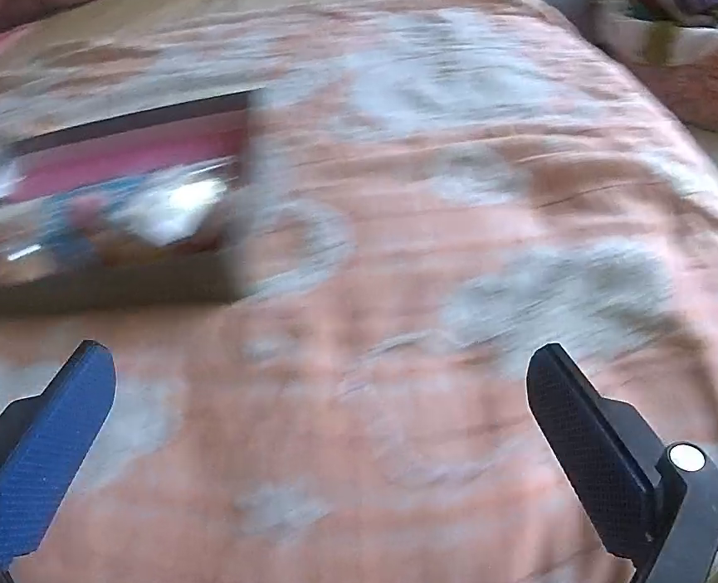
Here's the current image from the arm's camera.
Give an estimate of the distance between the laundry basket at x=708, y=54 and the surface at x=70, y=182. Tell me briefly.
Answer:
Somewhere around 1422 mm.
Can you tell how far the surface at x=70, y=182 is from the camera? Tell me briefly.
Answer:
About 432 mm.
What's the depth of the laundry basket at x=708, y=54 in this frame? Tell me briefly.
Answer:
Close to 996 mm.
I'd like the distance from the camera to the surface at x=124, y=77. Tell me briefly.
Answer:
I'd estimate 609 mm.
Next, the distance between the surface at x=684, y=465 and the surface at x=525, y=552. Tell me briefly.
Answer:
~163 mm
Depth estimate for the surface at x=700, y=103, please. Tell me briefly.
Answer:
Roughly 1107 mm.
What depth does the camera see the surface at x=528, y=255 at? Tell me briefly.
Answer:
Somewhere near 311 mm.
